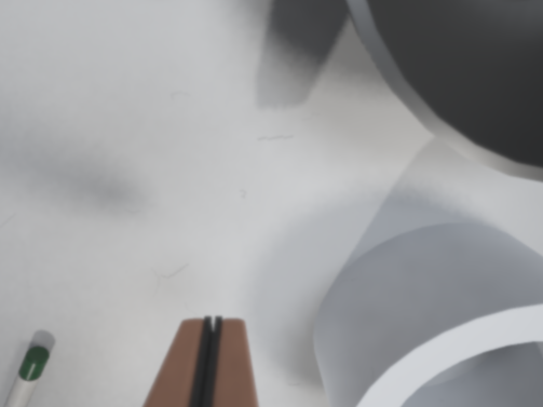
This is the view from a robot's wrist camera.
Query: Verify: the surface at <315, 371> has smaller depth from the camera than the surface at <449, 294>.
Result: no
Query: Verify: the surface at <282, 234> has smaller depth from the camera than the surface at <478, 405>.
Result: yes
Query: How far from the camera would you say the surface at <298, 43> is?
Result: Somewhere near 11.1 cm.
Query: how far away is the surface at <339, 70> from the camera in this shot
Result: It's about 11.6 cm away.
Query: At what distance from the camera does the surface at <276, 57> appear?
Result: The surface at <276, 57> sits about 11.2 cm away.
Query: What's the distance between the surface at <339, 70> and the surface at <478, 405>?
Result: That's roughly 15.4 cm.
